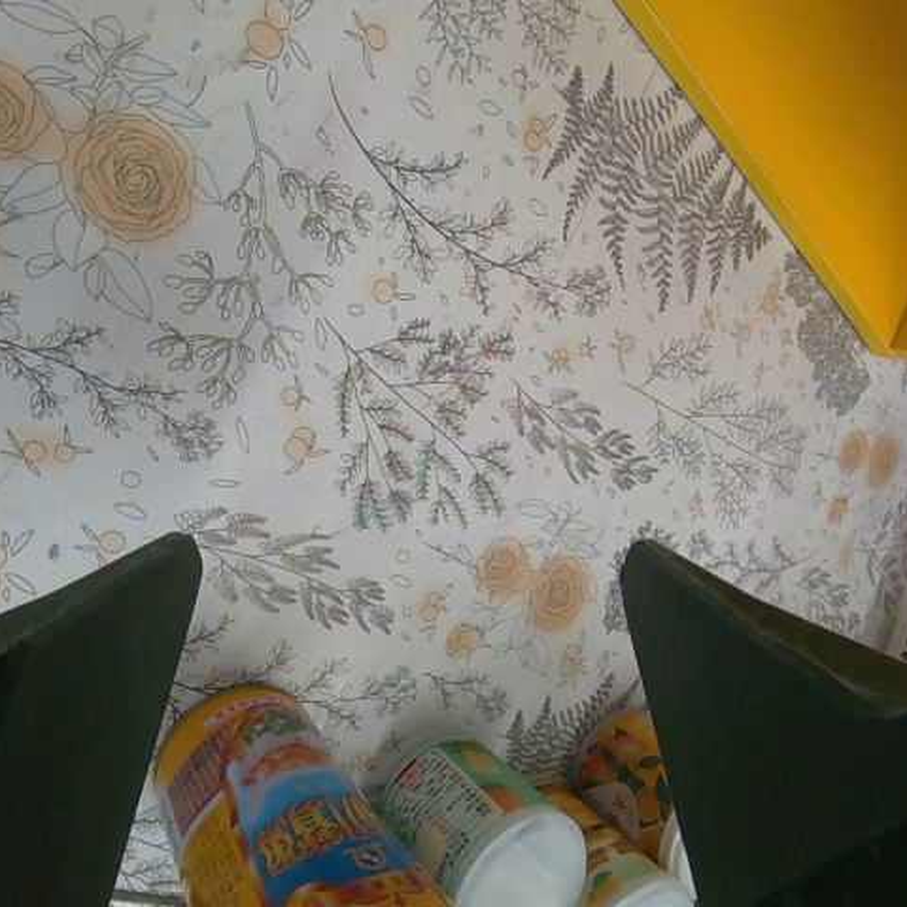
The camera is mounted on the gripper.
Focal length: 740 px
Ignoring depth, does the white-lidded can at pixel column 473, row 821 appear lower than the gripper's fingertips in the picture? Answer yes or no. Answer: Yes.
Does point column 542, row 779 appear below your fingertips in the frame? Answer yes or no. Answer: Yes.
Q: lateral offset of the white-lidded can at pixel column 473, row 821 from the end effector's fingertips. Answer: 1.0 in right.
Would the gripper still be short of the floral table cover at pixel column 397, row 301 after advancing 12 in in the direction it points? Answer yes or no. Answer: no
